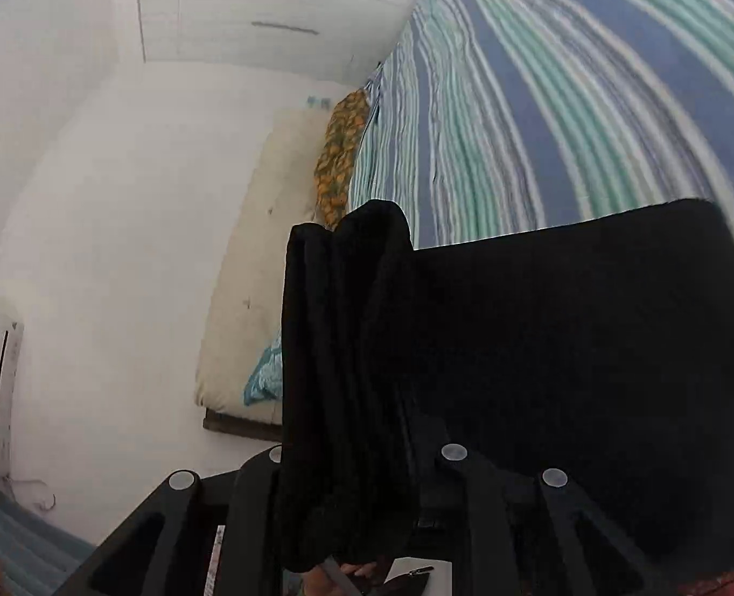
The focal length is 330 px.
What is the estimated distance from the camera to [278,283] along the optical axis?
1237 millimetres

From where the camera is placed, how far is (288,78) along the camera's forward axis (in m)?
1.97

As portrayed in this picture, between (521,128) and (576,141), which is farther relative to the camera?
(521,128)

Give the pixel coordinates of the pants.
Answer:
(601, 365)

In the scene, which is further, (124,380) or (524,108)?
(124,380)

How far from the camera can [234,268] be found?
4.110ft

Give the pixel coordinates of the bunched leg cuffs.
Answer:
[343,338]

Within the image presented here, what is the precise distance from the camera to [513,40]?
39.3 cm

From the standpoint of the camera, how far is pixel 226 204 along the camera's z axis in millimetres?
1461

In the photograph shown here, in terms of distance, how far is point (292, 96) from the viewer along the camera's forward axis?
1.90 m

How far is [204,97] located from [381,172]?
5.152 feet

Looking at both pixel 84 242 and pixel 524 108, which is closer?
pixel 524 108

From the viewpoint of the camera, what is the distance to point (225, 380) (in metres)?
1.14

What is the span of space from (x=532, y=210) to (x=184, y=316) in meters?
1.32

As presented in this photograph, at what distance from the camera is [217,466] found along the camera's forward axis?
3.585 ft

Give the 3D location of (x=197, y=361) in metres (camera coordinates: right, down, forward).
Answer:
(-0.679, 0.253, 1.194)

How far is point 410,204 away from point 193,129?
1581 millimetres

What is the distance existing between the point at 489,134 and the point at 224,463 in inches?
53.01

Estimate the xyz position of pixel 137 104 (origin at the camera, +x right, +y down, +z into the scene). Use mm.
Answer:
(-1501, -1279, 1517)
